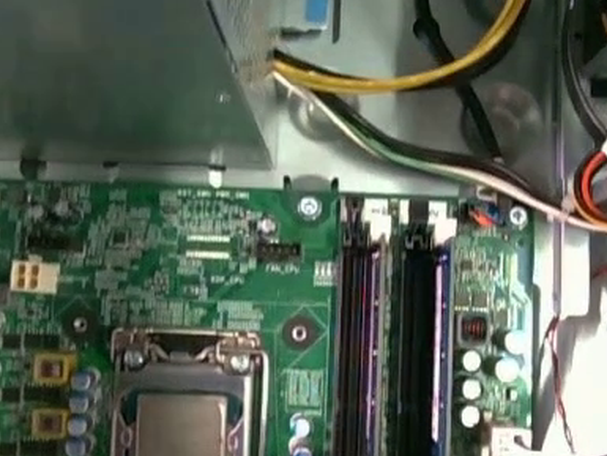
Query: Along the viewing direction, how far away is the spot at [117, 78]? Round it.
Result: 15 centimetres
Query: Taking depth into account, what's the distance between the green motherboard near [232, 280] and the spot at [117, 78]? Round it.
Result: 9 centimetres
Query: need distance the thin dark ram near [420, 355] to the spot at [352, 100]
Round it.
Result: 10 centimetres
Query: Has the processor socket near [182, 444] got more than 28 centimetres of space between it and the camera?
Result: No
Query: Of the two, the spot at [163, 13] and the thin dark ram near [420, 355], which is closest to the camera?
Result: The spot at [163, 13]
